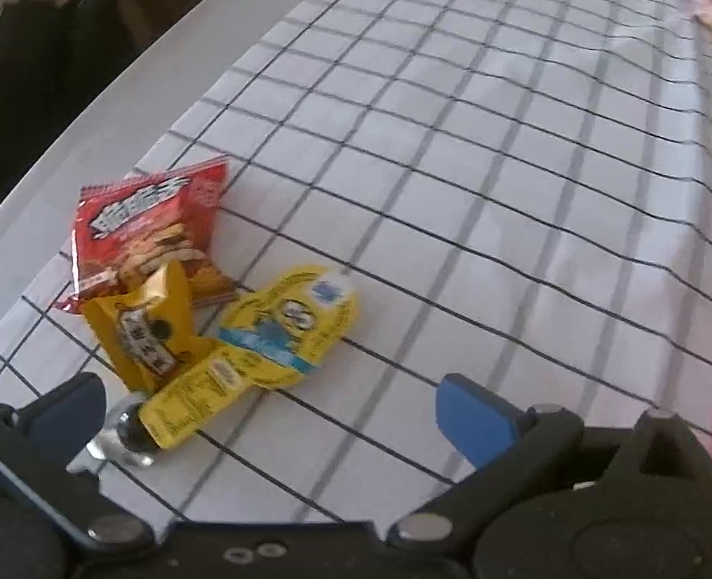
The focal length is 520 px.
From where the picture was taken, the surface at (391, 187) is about 0.303 meters away.
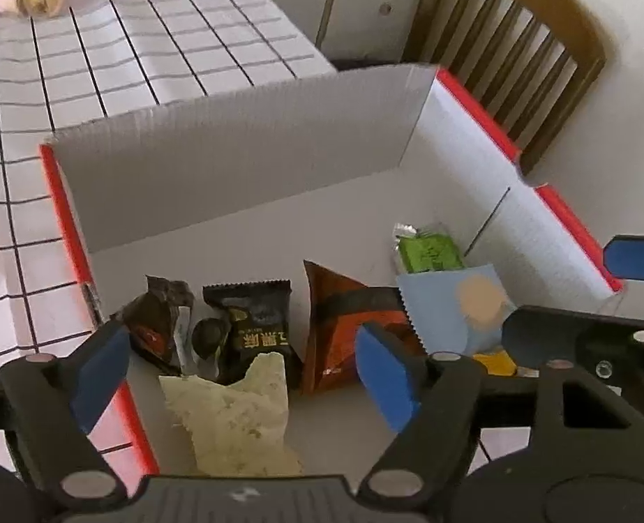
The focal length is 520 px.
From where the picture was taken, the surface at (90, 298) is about 0.206 meters away.
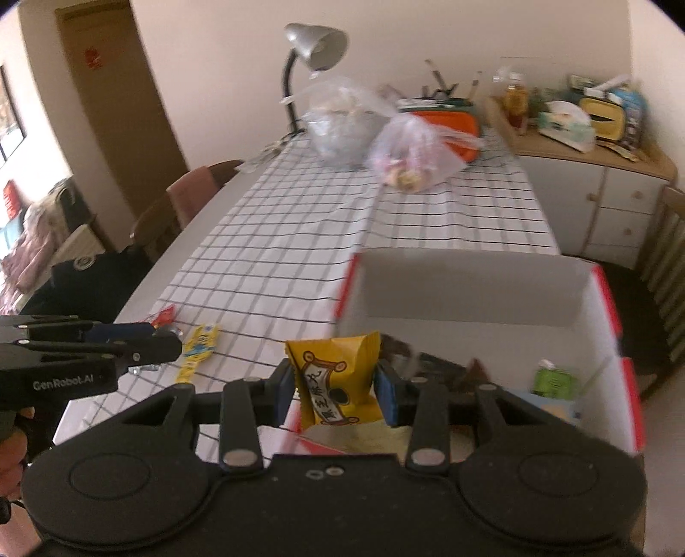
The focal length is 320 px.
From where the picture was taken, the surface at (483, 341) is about 0.349 meters away.
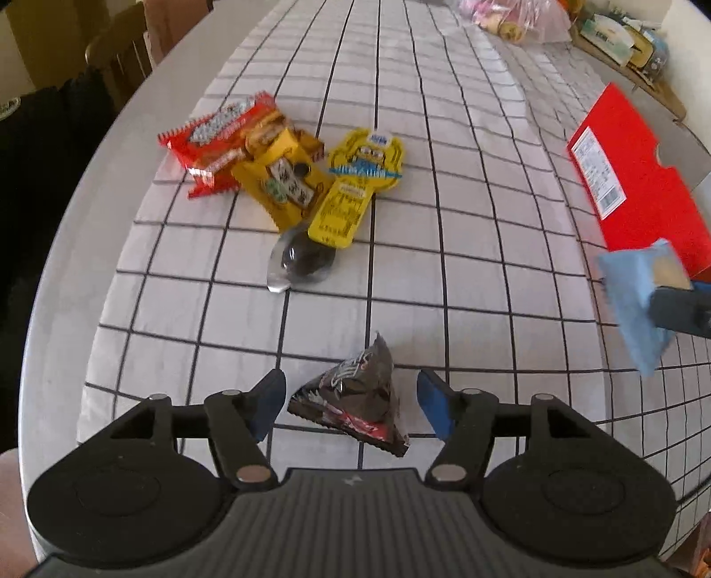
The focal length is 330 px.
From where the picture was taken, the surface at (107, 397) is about 0.149 meters away.
